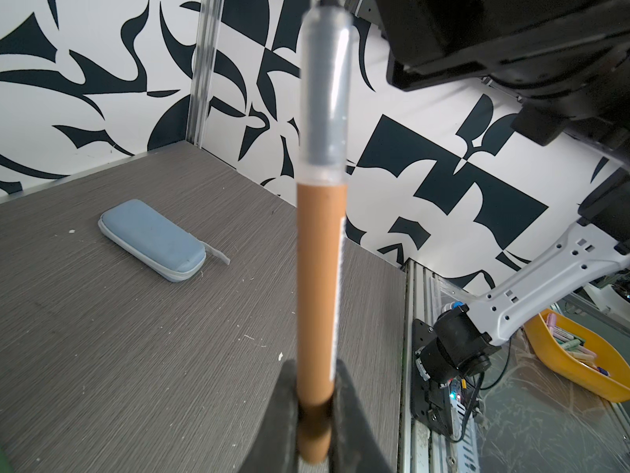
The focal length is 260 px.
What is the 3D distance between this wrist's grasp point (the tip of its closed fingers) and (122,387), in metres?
0.338

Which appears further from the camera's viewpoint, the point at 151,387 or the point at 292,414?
the point at 151,387

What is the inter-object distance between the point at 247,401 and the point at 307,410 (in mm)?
343

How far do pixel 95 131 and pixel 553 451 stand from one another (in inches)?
41.39

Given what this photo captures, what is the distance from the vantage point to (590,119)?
17.5cm

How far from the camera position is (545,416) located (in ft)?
1.817

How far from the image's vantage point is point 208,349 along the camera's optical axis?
15.12 inches

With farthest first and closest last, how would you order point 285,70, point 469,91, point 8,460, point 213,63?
point 213,63 → point 285,70 → point 469,91 → point 8,460

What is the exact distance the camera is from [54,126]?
456 millimetres

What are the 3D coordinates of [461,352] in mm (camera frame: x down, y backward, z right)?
(170, -428, 231)

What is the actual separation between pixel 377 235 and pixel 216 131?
0.555m

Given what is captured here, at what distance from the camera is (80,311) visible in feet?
1.148

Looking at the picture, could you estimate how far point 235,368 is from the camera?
381 millimetres

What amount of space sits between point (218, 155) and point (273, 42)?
0.340 metres

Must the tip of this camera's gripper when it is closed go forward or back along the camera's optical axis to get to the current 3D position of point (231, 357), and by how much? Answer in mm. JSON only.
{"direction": "forward", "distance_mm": 293}

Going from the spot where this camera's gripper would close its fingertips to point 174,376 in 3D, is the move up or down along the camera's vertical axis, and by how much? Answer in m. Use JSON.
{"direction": "down", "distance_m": 0.121}

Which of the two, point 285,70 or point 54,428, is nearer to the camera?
point 54,428

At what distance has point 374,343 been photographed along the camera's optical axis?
20.16 inches

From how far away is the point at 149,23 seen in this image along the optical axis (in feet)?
1.694

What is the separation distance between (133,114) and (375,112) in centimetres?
56.0

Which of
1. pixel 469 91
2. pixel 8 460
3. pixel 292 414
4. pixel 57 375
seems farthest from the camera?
pixel 469 91

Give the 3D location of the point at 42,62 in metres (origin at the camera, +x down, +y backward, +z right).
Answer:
(-0.256, -0.400, -0.433)

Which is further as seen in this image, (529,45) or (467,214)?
(467,214)

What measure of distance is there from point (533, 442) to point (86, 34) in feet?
3.408

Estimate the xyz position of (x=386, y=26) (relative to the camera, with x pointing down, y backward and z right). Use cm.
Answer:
(-7.1, -9.2, 2.6)

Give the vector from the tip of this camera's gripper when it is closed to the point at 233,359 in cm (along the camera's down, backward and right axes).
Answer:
(11.9, -29.2, -11.7)

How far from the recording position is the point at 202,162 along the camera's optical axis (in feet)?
2.297
